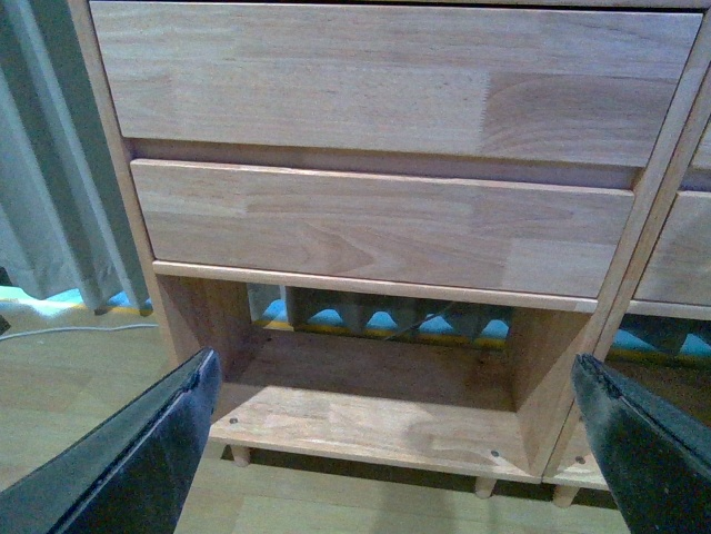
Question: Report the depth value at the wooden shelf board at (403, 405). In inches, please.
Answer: 30.8 inches

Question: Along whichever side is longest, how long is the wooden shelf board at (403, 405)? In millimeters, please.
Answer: 519 millimeters

